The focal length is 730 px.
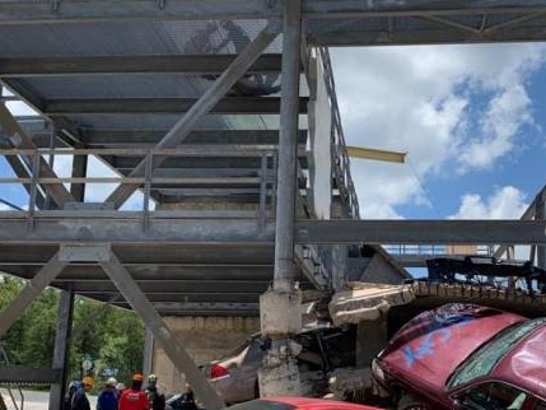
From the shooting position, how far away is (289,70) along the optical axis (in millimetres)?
9958

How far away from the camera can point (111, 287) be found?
14889mm

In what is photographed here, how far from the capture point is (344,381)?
9.34 meters

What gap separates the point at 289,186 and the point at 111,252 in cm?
263

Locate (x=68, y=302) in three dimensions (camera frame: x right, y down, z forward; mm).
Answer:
(-4140, 1986, 15031)

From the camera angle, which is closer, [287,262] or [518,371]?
[518,371]

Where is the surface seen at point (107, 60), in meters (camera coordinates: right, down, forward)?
(-2.62, -2.29, 12.01)

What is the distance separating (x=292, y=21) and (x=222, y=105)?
9.86ft

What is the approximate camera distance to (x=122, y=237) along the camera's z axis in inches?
395

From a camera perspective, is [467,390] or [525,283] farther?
[525,283]

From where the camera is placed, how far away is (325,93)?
44.0ft

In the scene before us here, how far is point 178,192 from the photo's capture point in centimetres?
1605

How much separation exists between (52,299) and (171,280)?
60.0m

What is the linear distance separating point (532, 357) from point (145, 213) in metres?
5.39

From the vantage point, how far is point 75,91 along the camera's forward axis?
13.2m

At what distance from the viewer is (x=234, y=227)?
32.1ft

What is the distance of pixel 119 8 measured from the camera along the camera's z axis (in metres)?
10.7

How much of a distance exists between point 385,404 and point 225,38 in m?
5.93

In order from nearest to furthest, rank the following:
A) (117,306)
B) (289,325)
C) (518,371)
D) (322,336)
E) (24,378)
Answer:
(518,371) < (289,325) < (322,336) < (24,378) < (117,306)

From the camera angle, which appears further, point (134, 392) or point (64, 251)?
point (134, 392)

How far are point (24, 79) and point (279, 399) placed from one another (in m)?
8.41

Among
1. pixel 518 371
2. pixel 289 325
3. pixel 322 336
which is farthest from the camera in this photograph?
pixel 322 336

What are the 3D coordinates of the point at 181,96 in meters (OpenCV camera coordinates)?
(-1.58, -1.88, 12.97)
